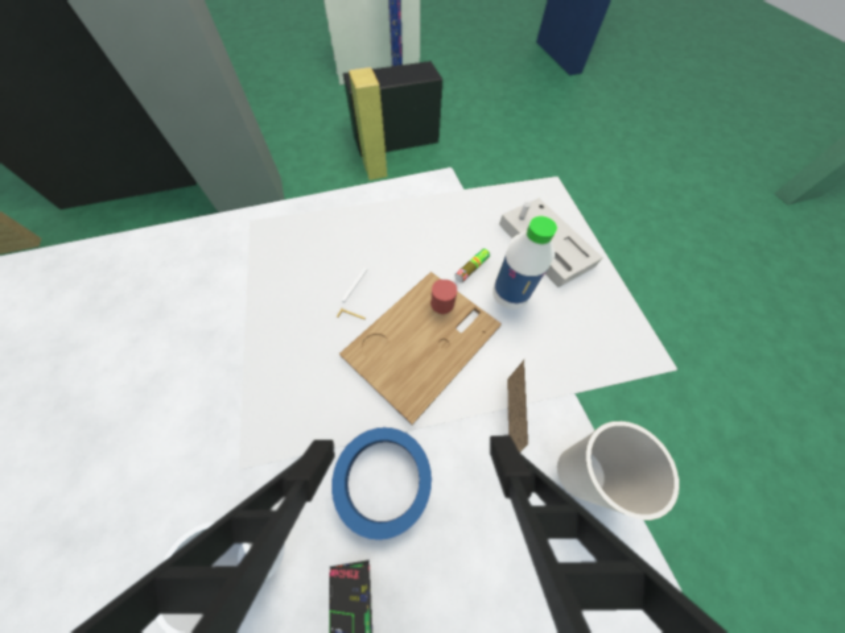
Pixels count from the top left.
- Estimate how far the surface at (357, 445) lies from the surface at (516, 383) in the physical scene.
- 18.7 cm
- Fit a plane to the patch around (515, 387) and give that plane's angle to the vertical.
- 0 degrees
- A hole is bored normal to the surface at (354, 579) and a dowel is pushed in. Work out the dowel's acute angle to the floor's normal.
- 41 degrees
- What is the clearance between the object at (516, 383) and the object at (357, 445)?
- 9.1 cm
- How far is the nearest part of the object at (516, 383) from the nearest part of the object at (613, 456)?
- 4.1 cm
